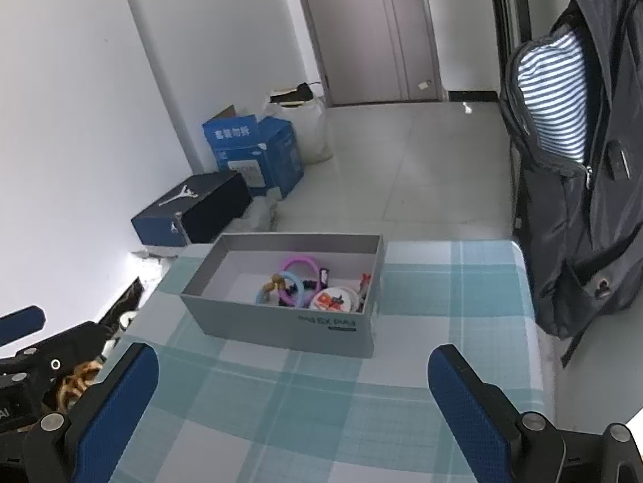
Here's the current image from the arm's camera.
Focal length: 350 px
So how far away from us is the box at [286, 320] in this picture? Reply in plain English.
Along the camera's viewing axis, the box at [286, 320] is 28.6 cm out.
Width of the box at [286, 320] please. Reply in plain English.
The estimated width of the box at [286, 320] is 11.6 cm.
